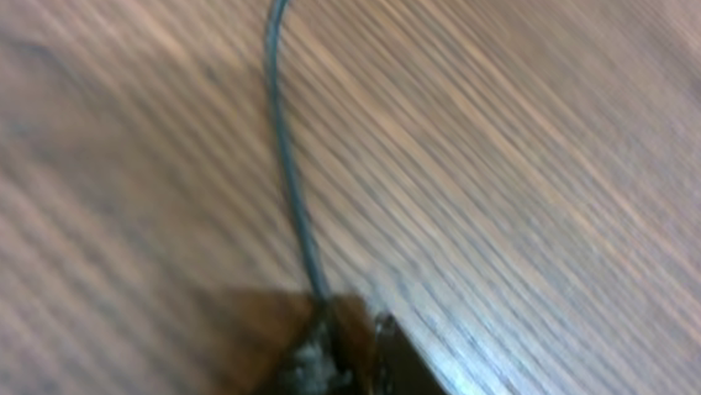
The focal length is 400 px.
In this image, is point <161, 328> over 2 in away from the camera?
yes
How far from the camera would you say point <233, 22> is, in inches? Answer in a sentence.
Point <233, 22> lies at roughly 4.7 in from the camera.
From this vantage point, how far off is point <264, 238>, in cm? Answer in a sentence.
The camera sees point <264, 238> at a depth of 10.6 cm.
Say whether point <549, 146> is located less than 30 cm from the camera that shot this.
yes
